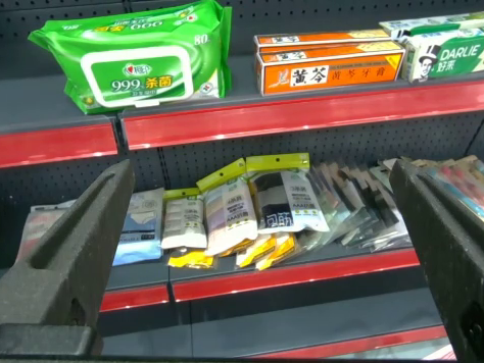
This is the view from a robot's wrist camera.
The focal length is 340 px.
For a two-finger grasp, how wide is the white pack at 185,234?
about 8.5 cm
What is the true 3D distance from the green wipes pack at 141,59 to the white pack at 185,234?
about 44.1 cm
Tell me the distance from the viewpoint to the green wipes pack at 141,59.
about 36.4 cm
